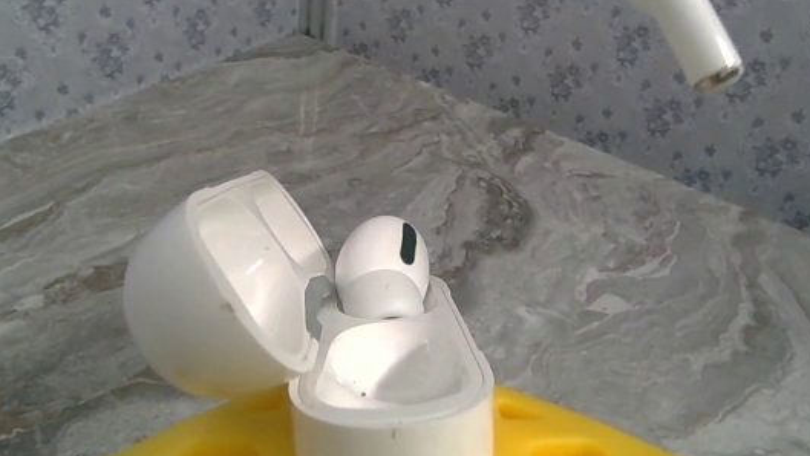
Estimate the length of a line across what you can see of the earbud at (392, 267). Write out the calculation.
Physical size ≈ 1.4 cm
Endpoints: (336, 267), (427, 267)
Apparent size = 427 − 336 = 91 px
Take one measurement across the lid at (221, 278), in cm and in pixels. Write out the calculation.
Physical size ≈ 2.1 cm
Endpoints: (184, 203), (275, 385)
Apparent size = √((275 − 184)² + (385 − 203)²) = 203 px
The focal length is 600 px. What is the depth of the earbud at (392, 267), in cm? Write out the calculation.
Depth = focal length × physical size / apparent size = 600 × 1.4 / 91 = 9.2 cm
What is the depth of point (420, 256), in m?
0.09
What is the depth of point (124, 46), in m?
0.62
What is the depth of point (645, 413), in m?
0.37
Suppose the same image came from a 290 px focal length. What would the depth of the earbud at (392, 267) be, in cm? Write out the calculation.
Depth = focal length × physical size / apparent size = 290 × 1.4 / 91 = 4.5 cm
